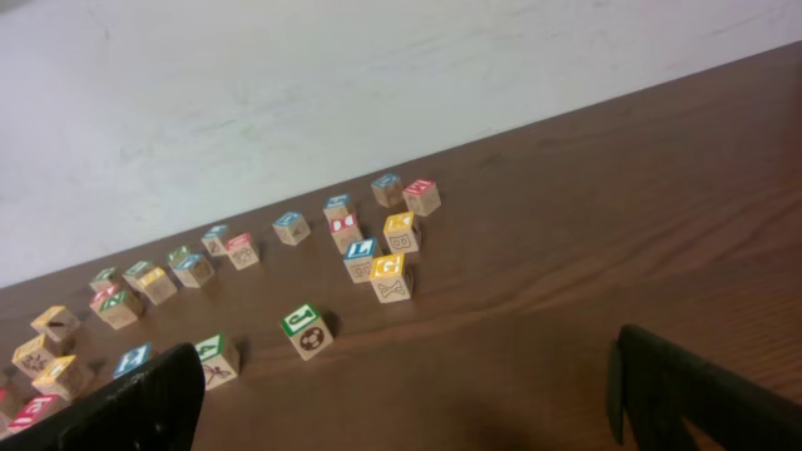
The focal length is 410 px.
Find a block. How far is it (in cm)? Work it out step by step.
Pixel: (305, 327)
Edges: (295, 312), (320, 350)
Size in the image = √((320 - 295)² + (350 - 312)²) = 45 px
True size ≈ 3.8 cm
Depth = focal length · true size / size in the image = 410 · 3.8 / 45 = 34.6 cm
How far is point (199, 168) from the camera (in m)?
0.61
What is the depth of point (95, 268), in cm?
65.0
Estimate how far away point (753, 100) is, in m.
0.46
